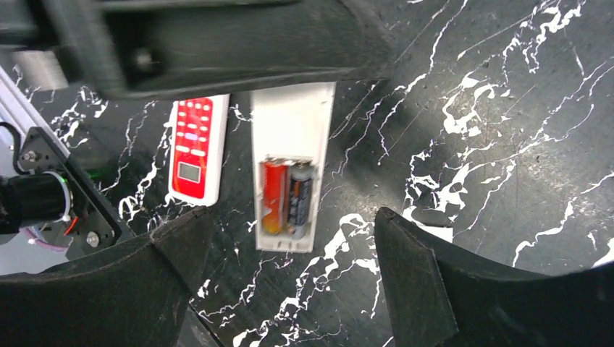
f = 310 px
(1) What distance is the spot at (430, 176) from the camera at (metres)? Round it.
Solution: From the lens, the spot at (430, 176) is about 0.23 m away.
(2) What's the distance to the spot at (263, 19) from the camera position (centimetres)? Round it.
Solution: Relative to the camera, the spot at (263, 19) sits at a depth of 8 cm.
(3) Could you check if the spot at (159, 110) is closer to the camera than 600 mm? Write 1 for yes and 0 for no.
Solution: 1
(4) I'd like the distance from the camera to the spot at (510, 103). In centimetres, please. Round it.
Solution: Looking through the camera, the spot at (510, 103) is about 21 cm away.
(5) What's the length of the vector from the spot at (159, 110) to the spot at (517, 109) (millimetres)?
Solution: A string stretched from the spot at (159, 110) to the spot at (517, 109) would measure 320 mm.
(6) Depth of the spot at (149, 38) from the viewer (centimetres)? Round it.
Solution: The z-distance from the camera to the spot at (149, 38) is 8 cm.
